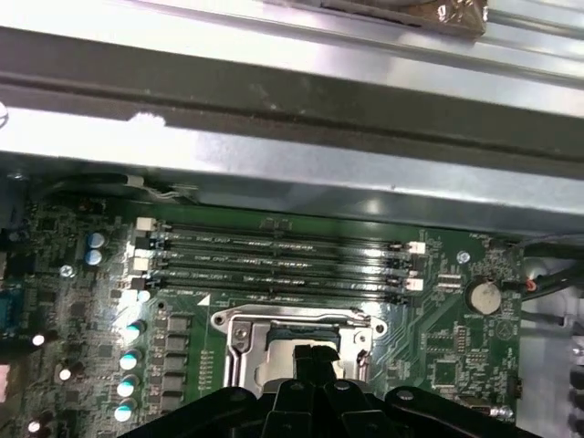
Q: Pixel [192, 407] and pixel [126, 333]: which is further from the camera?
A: pixel [126, 333]
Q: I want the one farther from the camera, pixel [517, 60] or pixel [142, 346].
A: pixel [517, 60]
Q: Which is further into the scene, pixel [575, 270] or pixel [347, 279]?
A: pixel [575, 270]
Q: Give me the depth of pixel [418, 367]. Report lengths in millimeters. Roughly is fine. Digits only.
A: 218
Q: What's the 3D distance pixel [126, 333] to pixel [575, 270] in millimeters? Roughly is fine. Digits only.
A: 287
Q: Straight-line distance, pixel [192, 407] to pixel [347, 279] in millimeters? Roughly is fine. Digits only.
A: 130
